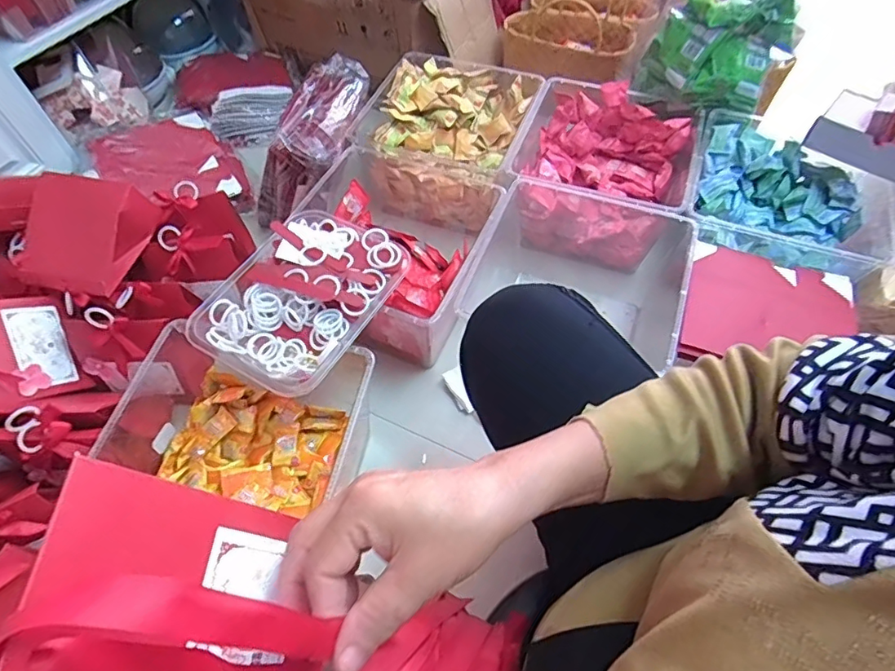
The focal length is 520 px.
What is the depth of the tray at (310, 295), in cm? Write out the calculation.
Edges: (378, 228), (249, 382)
Actual span: about 27.1 cm
Span in pixels = sqrt((378 - 249)^2 + (382 - 228)^2) = 201 px
Depth = focal length * actual span / span in pixels = 520 * 27.1 / 201 = 70.1 cm
